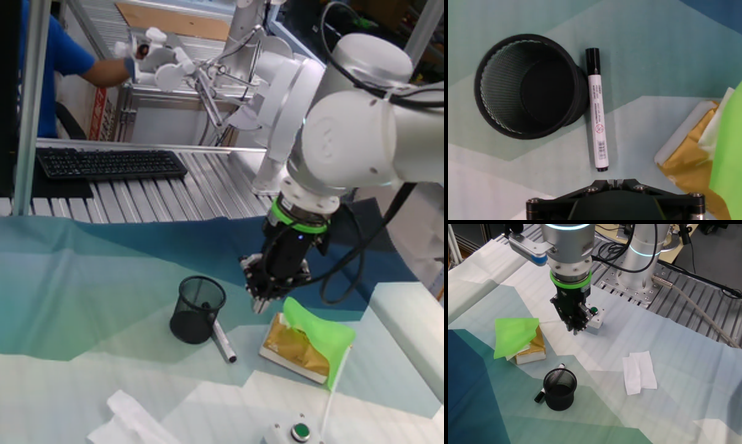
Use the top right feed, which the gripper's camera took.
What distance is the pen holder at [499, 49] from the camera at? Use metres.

0.237 m

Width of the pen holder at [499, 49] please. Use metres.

0.090 m

